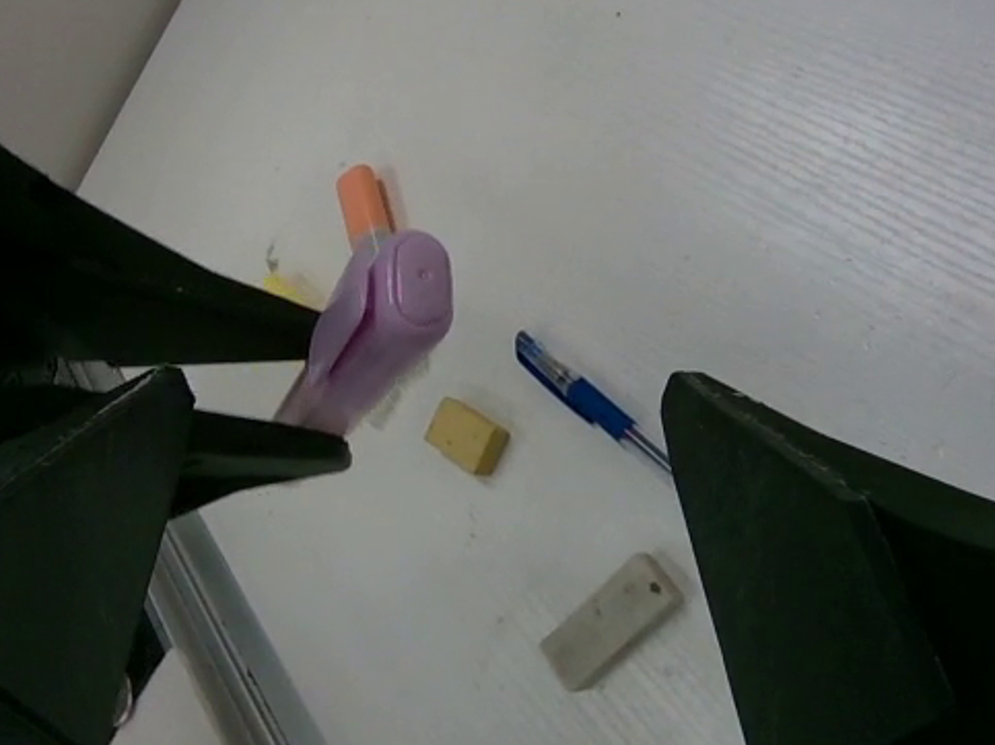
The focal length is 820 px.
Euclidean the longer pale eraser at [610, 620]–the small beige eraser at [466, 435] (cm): 9.5
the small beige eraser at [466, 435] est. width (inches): 1.4
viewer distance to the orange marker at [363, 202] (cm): 42.2
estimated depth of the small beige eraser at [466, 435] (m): 0.347
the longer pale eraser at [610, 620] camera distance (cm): 28.5
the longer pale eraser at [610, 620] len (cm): 5.6
